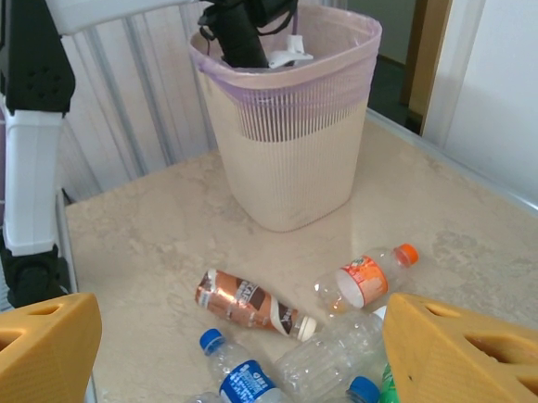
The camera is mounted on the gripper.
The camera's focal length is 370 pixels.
With respect to the bottle at <364, 280>, does a rightward slide of the gripper in the camera image move it toward it or away from it?
toward it
Would a small pan to the right move the bottle at <364, 280> closer to the edge of the picture?
no
